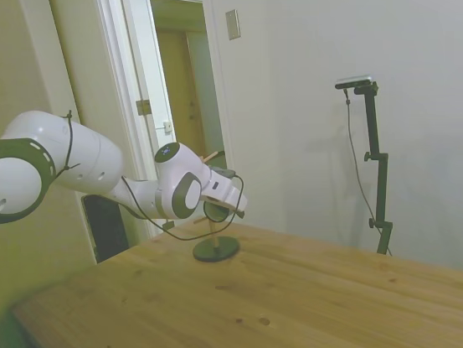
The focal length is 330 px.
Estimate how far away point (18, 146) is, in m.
0.419
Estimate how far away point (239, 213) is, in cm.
97.5
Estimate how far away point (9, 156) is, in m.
0.400
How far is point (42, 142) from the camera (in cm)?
48.4
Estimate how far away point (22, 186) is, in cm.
40.6
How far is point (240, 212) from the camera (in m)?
0.978
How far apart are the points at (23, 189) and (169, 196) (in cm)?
34.6
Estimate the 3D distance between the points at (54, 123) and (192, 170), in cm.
33.6
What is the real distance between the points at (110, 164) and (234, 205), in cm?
36.5
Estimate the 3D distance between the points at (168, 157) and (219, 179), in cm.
15.7
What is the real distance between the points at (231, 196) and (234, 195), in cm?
1.0
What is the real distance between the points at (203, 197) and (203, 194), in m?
0.012
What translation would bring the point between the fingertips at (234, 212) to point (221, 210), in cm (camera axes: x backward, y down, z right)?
0.0, -0.8, -3.9
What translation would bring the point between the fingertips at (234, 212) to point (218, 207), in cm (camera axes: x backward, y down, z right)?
1.6, -1.7, -4.8
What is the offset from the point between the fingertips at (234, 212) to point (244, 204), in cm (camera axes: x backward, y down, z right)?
14.1, -3.7, 3.3
